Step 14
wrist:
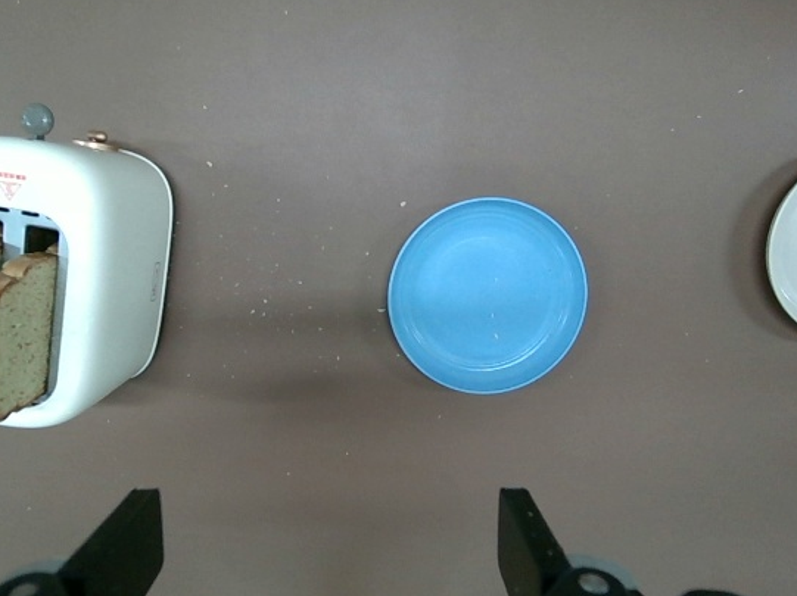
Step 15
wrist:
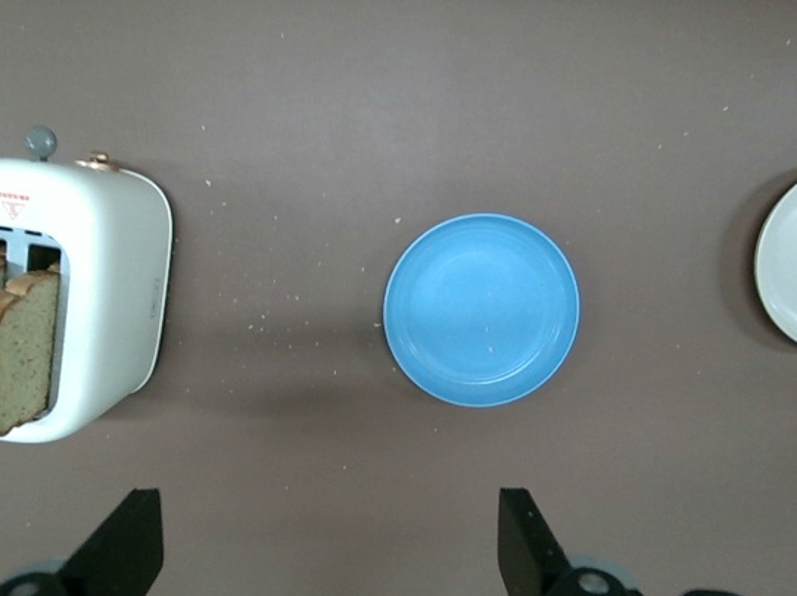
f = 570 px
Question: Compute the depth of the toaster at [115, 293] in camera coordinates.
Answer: Roughly 0.461 meters.

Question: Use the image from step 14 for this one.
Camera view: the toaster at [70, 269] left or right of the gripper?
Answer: Left, no doubt.

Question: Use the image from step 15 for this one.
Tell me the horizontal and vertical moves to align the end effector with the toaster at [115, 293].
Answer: Jog 0.195 meters left and 0.029 meters up.

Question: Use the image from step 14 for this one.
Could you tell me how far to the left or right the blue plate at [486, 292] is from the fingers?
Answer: Probably 0.130 meters right.

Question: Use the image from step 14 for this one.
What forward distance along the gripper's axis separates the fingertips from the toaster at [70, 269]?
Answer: 0.259 meters.

